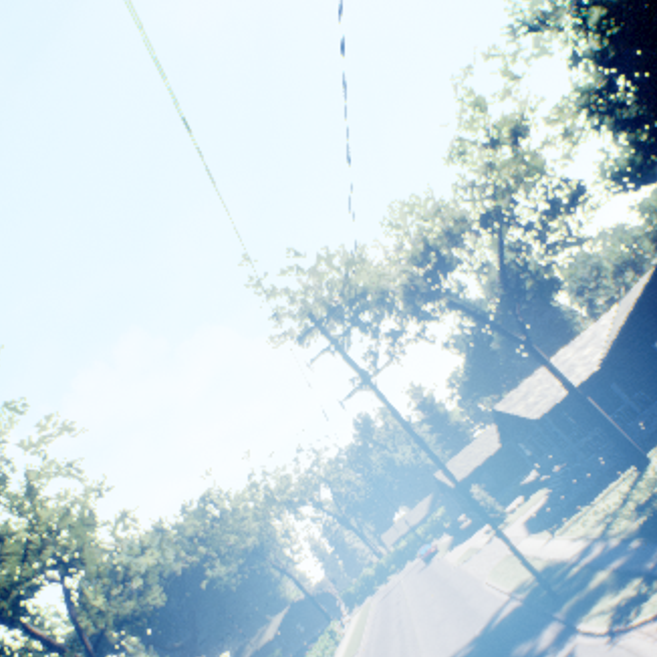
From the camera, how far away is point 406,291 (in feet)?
101

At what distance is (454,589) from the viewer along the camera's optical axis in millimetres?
35302

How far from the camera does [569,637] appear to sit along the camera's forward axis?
49.2 feet

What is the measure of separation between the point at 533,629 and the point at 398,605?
34741mm

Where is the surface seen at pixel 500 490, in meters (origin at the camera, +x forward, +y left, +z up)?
(60.99, -16.94, -16.14)

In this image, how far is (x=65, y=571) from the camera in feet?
106

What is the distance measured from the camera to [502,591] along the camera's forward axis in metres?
25.0

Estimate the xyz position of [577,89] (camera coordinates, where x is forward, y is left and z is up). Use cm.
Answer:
(4350, -1566, 1438)

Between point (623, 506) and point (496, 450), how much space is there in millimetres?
38743

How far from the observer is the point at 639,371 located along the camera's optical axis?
35119 mm

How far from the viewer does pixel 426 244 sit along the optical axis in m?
30.6

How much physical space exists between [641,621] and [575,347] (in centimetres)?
2894

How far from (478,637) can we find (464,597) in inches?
378

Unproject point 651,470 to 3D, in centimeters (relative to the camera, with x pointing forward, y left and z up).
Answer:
(2547, -1324, -591)

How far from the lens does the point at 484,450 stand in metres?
63.0

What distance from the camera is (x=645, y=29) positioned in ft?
139

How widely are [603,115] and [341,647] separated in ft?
146

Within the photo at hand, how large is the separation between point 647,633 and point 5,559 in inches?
1022
